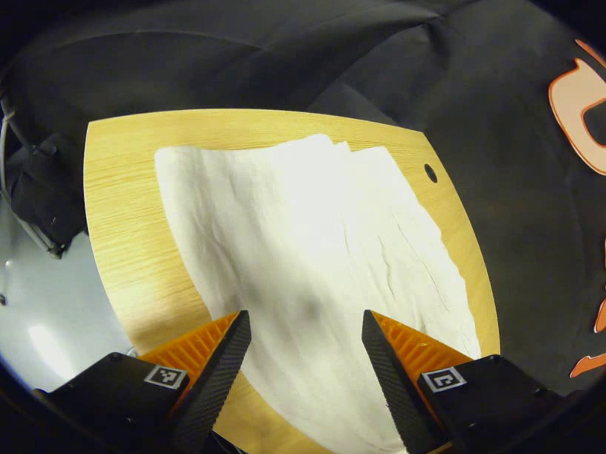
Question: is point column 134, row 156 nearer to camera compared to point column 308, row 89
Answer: yes

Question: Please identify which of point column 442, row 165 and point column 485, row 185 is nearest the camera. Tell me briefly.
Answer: Point column 485, row 185 is closer to the camera.

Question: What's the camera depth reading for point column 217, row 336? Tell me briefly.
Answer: Roughly 0.108 m.

